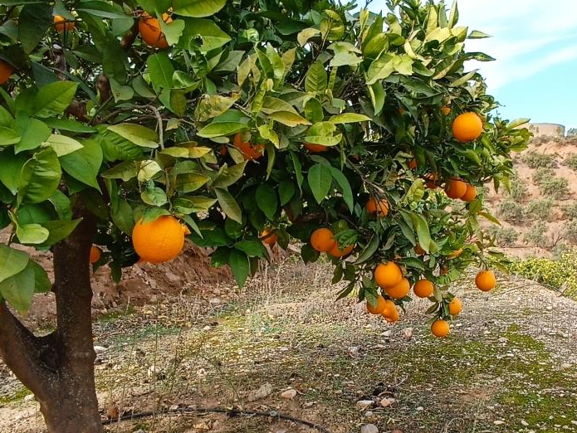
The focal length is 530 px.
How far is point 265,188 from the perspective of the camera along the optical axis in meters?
1.59

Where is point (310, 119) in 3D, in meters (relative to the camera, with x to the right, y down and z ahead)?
(0.06, -0.23, 1.34)

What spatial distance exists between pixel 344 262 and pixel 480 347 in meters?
2.68

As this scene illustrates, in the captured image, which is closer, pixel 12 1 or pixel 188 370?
pixel 12 1

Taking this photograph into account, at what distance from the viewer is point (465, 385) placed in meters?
3.39

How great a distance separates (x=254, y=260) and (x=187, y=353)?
2840 mm

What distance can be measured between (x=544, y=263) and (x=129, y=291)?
250 inches

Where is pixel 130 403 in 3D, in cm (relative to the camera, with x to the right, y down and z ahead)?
(-97, 118, 337)

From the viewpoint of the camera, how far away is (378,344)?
4.36 meters

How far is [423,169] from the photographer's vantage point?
6.34 feet

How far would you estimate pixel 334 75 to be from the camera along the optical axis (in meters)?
1.38

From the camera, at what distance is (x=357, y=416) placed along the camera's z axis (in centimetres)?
298

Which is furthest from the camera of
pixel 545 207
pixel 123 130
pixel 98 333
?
pixel 545 207

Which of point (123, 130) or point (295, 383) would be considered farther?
point (295, 383)

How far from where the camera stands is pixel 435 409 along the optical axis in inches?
119

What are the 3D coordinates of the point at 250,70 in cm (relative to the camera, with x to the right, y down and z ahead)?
(-8, -33, 132)

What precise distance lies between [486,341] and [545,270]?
14.6ft

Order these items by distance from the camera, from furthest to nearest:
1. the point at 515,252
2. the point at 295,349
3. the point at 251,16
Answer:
the point at 515,252, the point at 295,349, the point at 251,16

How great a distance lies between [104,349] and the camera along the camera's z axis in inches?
185

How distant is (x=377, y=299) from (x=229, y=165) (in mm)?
805

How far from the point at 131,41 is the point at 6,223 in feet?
2.29

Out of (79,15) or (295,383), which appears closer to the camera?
(79,15)

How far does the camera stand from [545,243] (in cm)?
1435
